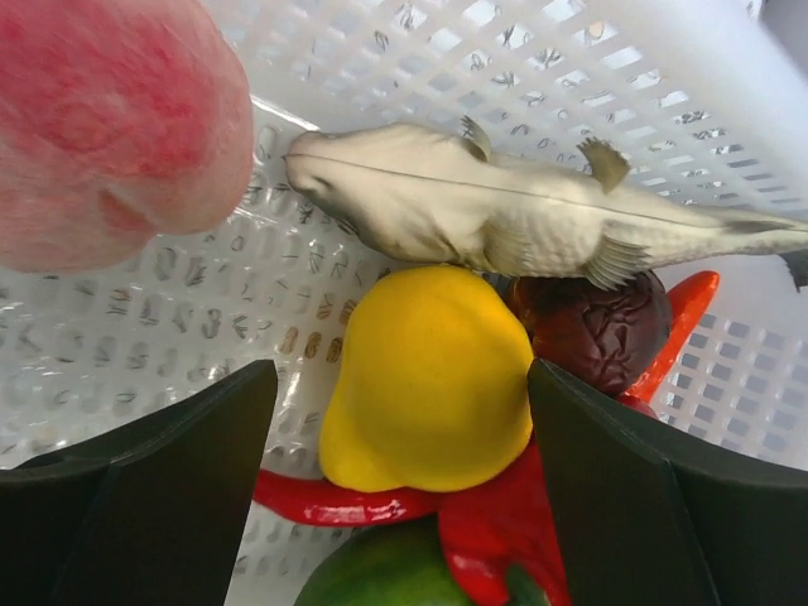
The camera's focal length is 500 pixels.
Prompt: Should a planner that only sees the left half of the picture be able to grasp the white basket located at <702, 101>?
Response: no

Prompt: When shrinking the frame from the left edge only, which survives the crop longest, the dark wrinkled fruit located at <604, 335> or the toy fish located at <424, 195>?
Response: the dark wrinkled fruit

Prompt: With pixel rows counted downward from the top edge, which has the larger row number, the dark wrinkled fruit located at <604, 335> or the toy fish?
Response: the dark wrinkled fruit

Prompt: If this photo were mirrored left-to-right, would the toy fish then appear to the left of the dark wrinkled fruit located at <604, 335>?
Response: no

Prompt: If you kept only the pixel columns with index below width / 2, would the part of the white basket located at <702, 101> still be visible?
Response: no

